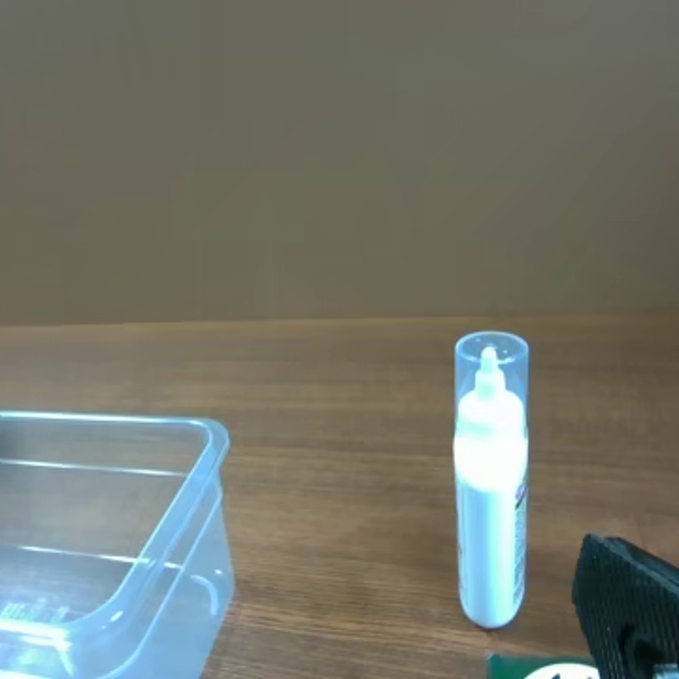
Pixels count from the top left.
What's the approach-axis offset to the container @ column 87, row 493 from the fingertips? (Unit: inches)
8.0 inches along the approach axis.
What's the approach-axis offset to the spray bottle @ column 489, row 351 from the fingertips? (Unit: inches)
6.0 inches along the approach axis.
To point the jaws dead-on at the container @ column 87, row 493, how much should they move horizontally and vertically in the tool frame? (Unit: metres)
The in-plane displacement from the gripper axis to the container @ column 87, row 493 amounts to 0.120 metres to the left and 0.152 metres down.
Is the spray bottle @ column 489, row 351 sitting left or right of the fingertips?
Right, as far as I can tell.
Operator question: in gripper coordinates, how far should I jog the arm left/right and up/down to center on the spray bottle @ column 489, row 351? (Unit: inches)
You'd move 3.0 inches to the right and 1.5 inches down.
